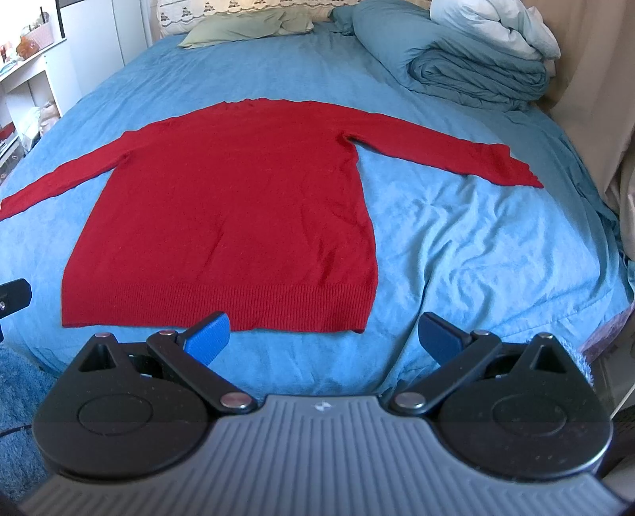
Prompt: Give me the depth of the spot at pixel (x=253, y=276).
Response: It's 0.344 m away.

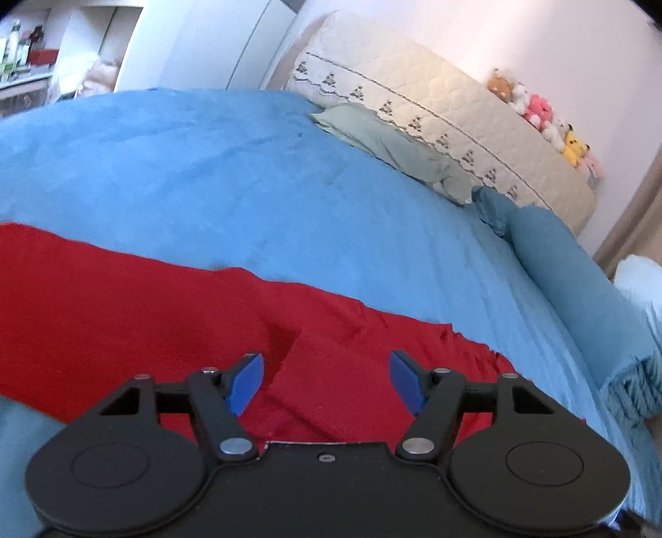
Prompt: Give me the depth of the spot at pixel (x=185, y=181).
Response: It's 0.306 m away.

